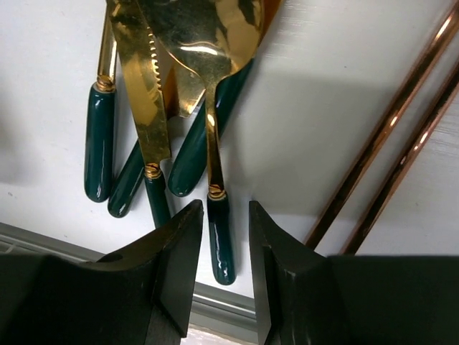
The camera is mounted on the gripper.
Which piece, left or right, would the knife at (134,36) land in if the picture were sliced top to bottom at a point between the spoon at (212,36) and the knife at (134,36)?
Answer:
Left.
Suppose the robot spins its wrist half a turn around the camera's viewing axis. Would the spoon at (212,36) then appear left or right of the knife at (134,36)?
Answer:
Left.
